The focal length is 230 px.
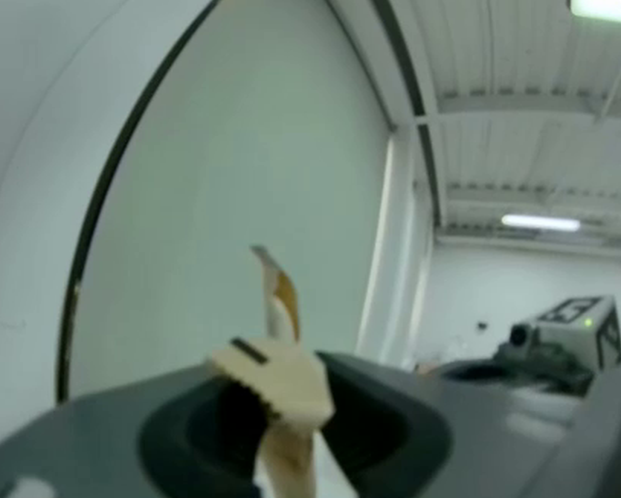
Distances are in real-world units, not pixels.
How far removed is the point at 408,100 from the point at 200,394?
2010mm

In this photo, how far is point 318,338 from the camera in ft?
3.23

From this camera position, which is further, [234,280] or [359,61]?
[359,61]

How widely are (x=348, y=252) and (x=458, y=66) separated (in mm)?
1696

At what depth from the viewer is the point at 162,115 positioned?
0.35 m

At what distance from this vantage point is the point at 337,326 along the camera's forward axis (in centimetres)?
115.9

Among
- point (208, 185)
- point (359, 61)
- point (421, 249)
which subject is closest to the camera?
point (208, 185)

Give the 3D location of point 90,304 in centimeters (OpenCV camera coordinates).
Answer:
(-36.1, 9.8, 28.0)

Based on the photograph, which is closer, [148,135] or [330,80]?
[148,135]

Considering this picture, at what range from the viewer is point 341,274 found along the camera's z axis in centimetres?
112.4

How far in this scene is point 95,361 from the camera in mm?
282

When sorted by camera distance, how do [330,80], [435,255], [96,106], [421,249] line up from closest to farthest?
1. [96,106]
2. [330,80]
3. [421,249]
4. [435,255]

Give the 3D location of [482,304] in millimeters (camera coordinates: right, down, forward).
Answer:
(3277, 1067, 3845)

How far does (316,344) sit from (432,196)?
10.583 ft

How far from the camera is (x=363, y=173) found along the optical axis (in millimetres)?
1298

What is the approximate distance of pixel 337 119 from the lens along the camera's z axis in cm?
98.2

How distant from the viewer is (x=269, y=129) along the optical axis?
2.017 feet

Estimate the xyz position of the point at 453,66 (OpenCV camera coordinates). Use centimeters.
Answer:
(113.5, -137.1, 133.8)

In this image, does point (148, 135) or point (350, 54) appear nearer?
point (148, 135)

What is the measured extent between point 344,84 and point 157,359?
1.34 metres

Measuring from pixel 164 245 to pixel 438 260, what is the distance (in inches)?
193.63

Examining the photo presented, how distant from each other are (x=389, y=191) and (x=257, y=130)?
1.33 meters

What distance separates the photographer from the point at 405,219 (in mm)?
1588
